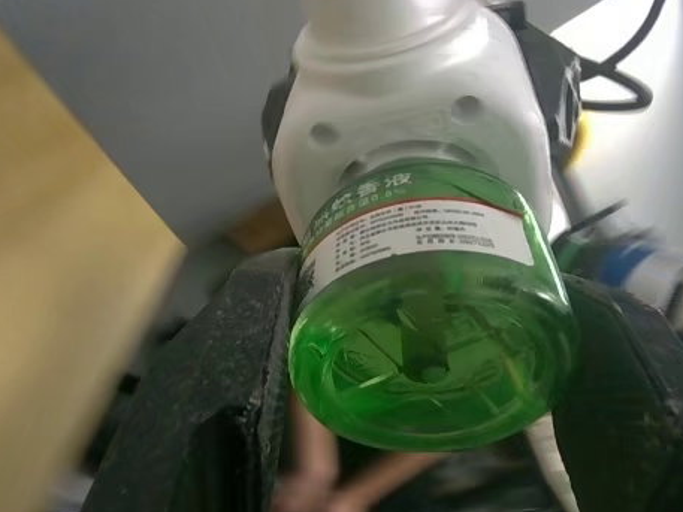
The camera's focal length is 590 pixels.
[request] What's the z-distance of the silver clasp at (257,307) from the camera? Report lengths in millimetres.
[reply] Not in the image.
[request] How far away from the viewer does point (372,239) sit? Report lengths in millimetres.
[reply] 80
[request] Calculate the distance from point (603,344) to point (401,424). Report lengths in millimetres.
[reply] 33
